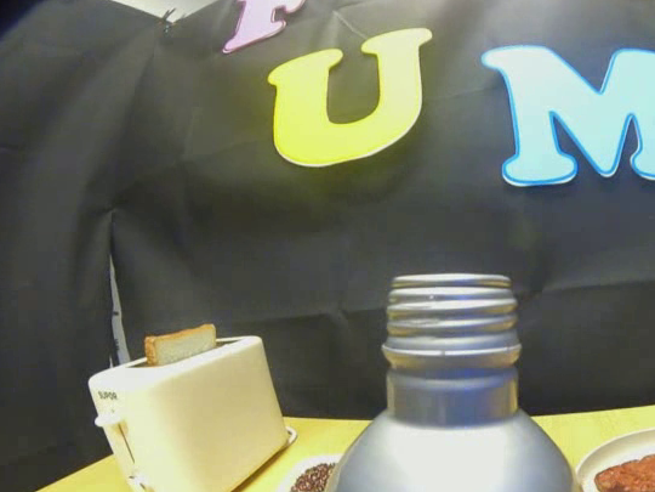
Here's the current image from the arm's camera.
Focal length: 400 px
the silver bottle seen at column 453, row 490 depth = 0.06 m
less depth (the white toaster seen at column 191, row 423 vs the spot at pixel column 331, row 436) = The white toaster seen at column 191, row 423
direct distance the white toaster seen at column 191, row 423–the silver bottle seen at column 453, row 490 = 0.34 m
